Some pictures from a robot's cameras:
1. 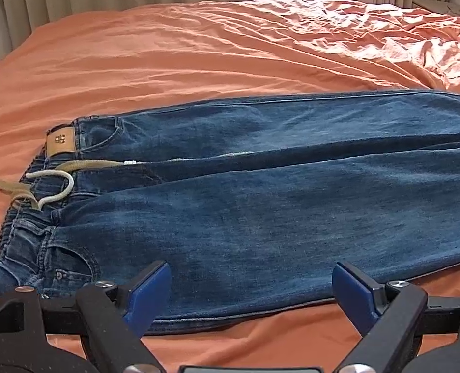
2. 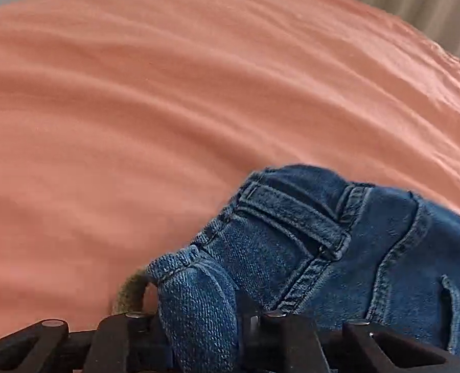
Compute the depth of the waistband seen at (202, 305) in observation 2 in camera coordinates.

112 millimeters

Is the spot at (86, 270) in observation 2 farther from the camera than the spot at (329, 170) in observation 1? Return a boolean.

False

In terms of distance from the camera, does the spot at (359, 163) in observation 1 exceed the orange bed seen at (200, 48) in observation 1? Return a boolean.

False

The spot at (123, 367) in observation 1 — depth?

64 millimeters

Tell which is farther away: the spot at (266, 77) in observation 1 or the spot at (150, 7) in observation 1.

The spot at (150, 7) in observation 1

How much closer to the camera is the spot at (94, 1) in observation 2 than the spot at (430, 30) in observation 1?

633 millimeters

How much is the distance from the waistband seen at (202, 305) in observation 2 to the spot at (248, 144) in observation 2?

141 millimeters

